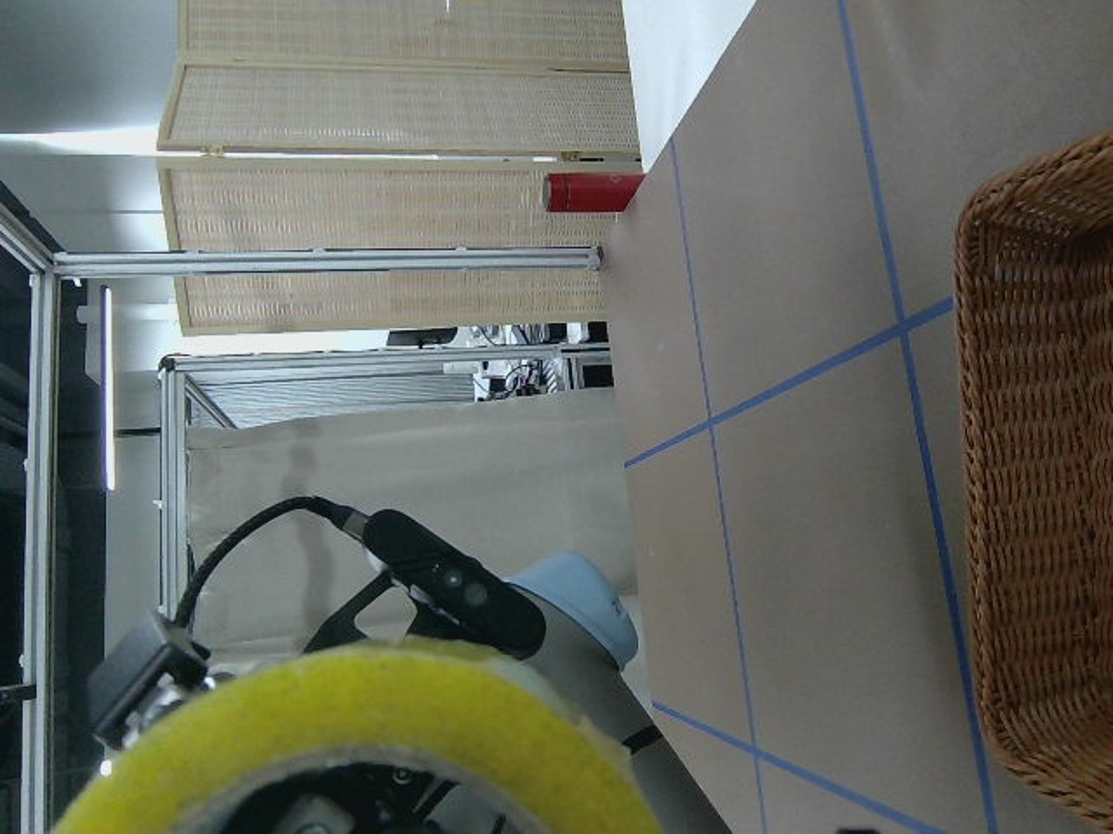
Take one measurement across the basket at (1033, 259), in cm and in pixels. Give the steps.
Actual size ≈ 34.4 cm
Edge pixels: (1034, 162), (1034, 789)
Size in the image = 789 - 162 = 627 px
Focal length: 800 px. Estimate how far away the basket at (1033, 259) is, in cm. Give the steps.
Depth = focal length × actual size / size in the image = 800 × 34.4 / 627 = 43.9 cm
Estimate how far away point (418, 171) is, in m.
1.851
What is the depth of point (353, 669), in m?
0.152
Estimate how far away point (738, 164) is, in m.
0.913
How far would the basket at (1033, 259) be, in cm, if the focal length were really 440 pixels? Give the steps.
Depth = focal length × actual size / size in the image = 440 × 34.4 / 627 = 24.1 cm
